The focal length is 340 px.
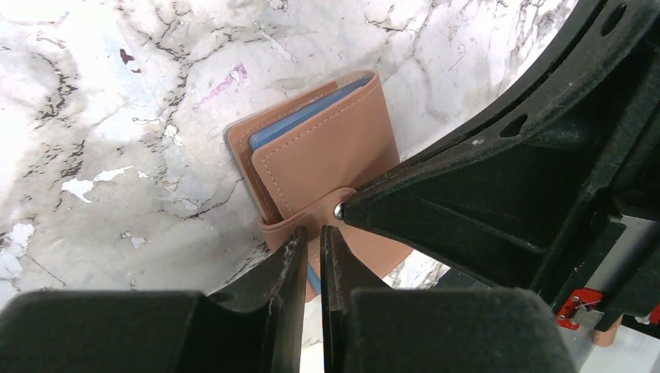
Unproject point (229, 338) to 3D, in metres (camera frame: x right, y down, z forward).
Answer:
(-0.014, 0.020, 0.046)

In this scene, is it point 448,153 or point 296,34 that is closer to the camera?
point 448,153

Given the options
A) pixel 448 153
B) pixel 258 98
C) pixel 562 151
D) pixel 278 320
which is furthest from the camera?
pixel 258 98

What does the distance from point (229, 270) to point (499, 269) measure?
0.373ft

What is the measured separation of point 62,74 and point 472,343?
0.129m

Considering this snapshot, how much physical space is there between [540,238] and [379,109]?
0.279ft

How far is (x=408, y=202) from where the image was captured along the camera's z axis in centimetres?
13.2

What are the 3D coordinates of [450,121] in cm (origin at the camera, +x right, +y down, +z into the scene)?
(7.8, -4.6, 22.4)

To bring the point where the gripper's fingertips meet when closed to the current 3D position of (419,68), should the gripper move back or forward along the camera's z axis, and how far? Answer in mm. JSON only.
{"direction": "forward", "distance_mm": 45}

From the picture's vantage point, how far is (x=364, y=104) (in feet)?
0.495

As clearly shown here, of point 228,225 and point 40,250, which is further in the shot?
point 228,225

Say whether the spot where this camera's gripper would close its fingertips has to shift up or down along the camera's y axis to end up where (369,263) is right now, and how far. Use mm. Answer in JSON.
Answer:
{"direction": "down", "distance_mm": 20}

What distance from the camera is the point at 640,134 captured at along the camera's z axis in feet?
0.271

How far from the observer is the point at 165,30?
0.115 metres

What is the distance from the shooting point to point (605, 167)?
0.293 feet

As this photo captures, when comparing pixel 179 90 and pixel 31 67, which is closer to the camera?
pixel 31 67

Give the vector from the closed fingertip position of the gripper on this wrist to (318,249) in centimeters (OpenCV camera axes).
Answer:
(0.0, 0.8, 0.8)

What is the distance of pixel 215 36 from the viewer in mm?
125

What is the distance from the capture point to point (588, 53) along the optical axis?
0.086 meters

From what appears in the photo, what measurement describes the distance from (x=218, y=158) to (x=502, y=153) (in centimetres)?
10.5

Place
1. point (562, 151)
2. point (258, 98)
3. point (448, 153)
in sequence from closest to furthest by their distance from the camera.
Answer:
point (562, 151), point (448, 153), point (258, 98)

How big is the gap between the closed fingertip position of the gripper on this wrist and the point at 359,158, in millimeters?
39

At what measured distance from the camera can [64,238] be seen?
113 millimetres

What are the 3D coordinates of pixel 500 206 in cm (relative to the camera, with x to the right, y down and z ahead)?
(5.8, 0.5, 11.6)

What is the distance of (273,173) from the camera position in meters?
0.135

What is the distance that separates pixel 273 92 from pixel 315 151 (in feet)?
0.103
